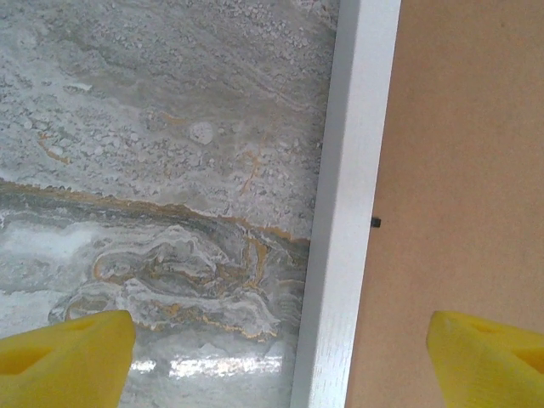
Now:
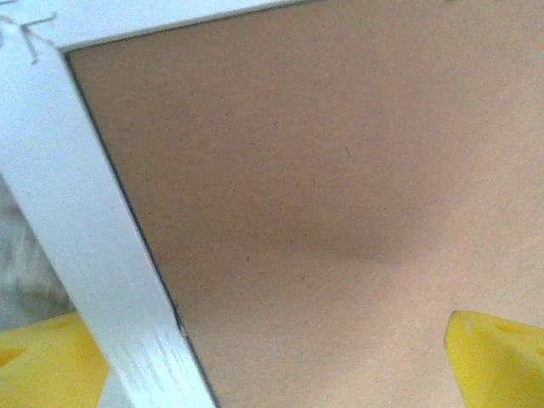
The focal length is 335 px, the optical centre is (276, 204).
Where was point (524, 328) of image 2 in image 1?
on the gripper
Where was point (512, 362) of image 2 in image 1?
on the gripper
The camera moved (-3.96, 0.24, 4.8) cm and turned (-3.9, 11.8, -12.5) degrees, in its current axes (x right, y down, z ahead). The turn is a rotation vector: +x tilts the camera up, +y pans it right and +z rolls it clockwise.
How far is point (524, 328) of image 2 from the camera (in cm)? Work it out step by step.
In image 1: it moves with the camera, so can't triangulate
Depth ≈ 7.7 cm
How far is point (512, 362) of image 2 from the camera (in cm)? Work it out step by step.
In image 1: it moves with the camera, so can't triangulate
Depth ≈ 6.8 cm
